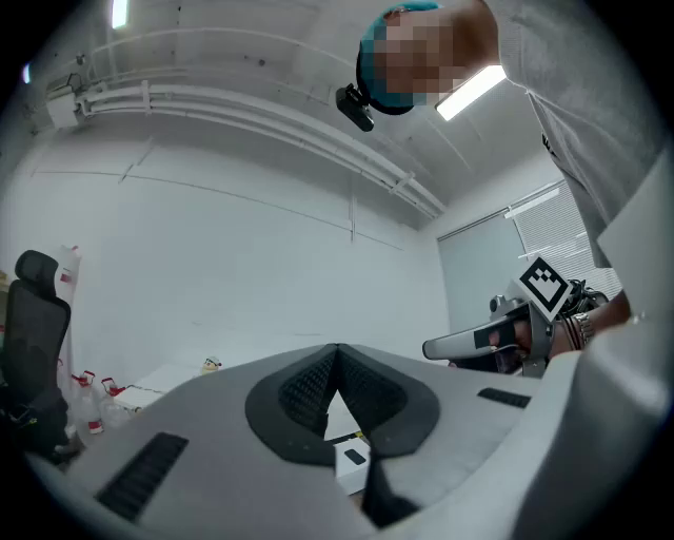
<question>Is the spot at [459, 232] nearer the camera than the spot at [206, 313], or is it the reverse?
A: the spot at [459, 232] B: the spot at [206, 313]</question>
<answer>B</answer>
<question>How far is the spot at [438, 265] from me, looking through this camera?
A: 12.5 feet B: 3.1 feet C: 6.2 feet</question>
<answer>C</answer>
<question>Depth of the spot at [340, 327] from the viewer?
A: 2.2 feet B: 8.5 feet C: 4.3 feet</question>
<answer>C</answer>
